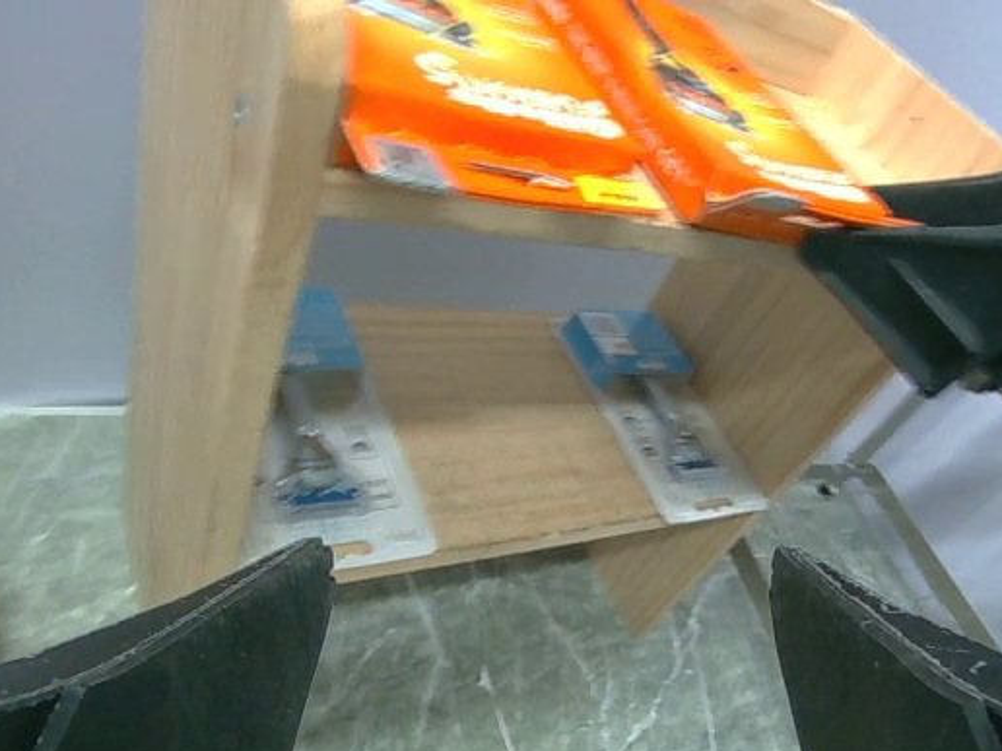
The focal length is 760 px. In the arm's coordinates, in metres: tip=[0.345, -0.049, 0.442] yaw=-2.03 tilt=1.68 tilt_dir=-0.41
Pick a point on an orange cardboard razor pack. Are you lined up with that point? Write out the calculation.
Orange cardboard razor pack: at (468, 101)
Where the gripper would land if lowered vertically: below the image
Error right in the image ≈ -0.043 m
Error up in the image ≈ 0.134 m
Image right, in the arm's axes = (cos(yaw), sin(yaw)) = (cos(-2.03), sin(-2.03)) = (-0.443, -0.896)
Image up, in the arm's axes = (-sin(yaw), cos(yaw)) = (0.896, -0.443)
Move = error right · image right + error up · image up = -0.043 · (-0.443, -0.896) + 0.134 · (0.896, -0.443) = (0.139, -0.021) m
Goal = tip + move = (0.345, -0.049) + (0.139, -0.021) = (0.484, -0.070) m
Length of the move = √(0.139² + (-0.021)²) = 0.141 m
Lined up (within 0.02 m)? 0.141 ≥ 0.02, so no
